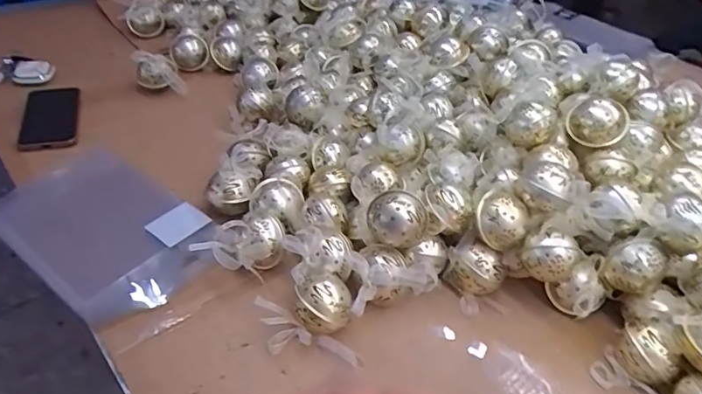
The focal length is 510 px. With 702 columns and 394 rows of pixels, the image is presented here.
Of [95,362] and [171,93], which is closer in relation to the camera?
[171,93]

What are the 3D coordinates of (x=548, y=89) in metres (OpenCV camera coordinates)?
(0.253, -0.138, 0.655)

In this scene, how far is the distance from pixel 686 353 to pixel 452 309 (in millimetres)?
201

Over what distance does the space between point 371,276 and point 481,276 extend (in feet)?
0.39

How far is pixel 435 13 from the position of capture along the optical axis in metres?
0.84

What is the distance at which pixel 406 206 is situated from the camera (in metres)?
0.49

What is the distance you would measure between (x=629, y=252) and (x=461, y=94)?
1.021ft

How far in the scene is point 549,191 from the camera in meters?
0.50

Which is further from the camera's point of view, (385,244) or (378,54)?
(378,54)

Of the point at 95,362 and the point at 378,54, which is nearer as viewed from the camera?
the point at 378,54

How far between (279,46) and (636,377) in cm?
69.7

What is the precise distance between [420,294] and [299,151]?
0.24 metres

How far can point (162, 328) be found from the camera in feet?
1.57

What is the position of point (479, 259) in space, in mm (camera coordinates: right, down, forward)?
(129, 62, 515)

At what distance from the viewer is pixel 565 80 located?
26.22 inches

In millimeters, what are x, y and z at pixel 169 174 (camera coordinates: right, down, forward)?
(-313, -39, 862)

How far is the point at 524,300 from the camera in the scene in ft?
1.76

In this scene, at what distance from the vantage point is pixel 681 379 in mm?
455

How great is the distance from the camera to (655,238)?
49.7 centimetres

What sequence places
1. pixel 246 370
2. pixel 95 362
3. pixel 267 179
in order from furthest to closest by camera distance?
pixel 95 362 > pixel 267 179 > pixel 246 370

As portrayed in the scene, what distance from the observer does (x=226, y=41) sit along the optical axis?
0.86 meters

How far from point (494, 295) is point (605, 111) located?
238 millimetres

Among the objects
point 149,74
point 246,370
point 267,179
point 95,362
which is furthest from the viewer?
point 95,362
